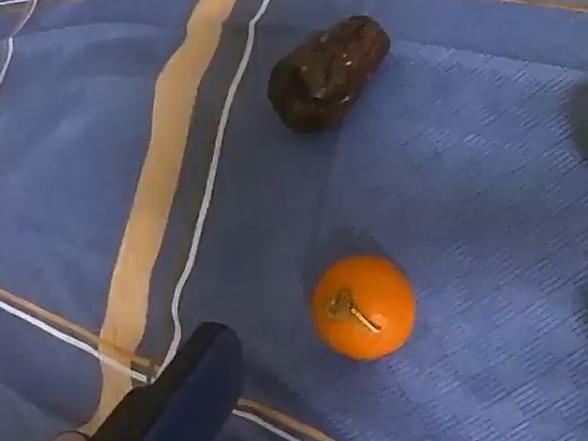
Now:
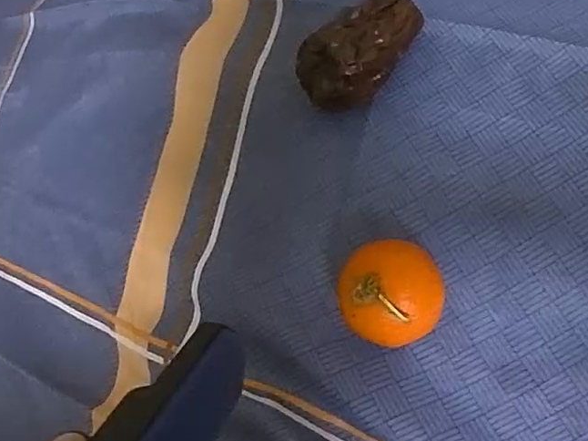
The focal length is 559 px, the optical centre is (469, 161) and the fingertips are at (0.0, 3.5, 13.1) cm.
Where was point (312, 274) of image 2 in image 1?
[287, 291]
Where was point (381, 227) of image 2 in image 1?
[354, 244]
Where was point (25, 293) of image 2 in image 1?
[11, 317]
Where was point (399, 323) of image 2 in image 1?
[372, 336]
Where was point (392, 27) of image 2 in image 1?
[361, 50]
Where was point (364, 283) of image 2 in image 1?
[337, 299]
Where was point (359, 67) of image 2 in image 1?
[329, 90]
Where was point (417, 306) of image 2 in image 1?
[389, 320]
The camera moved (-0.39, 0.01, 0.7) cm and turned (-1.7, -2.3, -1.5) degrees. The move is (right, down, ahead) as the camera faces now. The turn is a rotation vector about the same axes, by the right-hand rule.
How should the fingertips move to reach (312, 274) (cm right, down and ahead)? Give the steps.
In image 1: (287, 291)
Lens distortion: too large to triangulate
Estimated depth ≈ 20.3 cm
Right of the camera ≈ -6.0 cm
Down from the camera ≈ 4.3 cm
Offset = (right, down, depth) - fingertips = (-6.0, 4.3, 20.3) - (0.0, 3.5, 13.1) = (-6.0, 0.8, 7.2) cm
Would closing now pinch that exact spot? no
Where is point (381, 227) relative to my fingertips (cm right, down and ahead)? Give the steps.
In image 1: (354, 244)
Lens distortion: small
Corrected for the turn = (354, 244) rotated by (1.7, 2.3, 1.5) degrees = (376, 224)
Disparity in x = 376 - 381 = -5 px, too small to triangulate
Estimated depth ≈ 20.5 cm
Right of the camera = (x - centre x) × depth / focal length = (381 - 469) × 20.5 / 559 = -3.2 cm
Down from the camera = (y - centre y) × depth / focal length = (227 - 161) × 20.5 / 559 = 2.4 cm
Offset = (right, down, depth) - fingertips = (-3.2, 2.4, 20.5) - (0.0, 3.5, 13.1) = (-3.2, -1.1, 7.4) cm
Would closing now pinch that exact spot? no
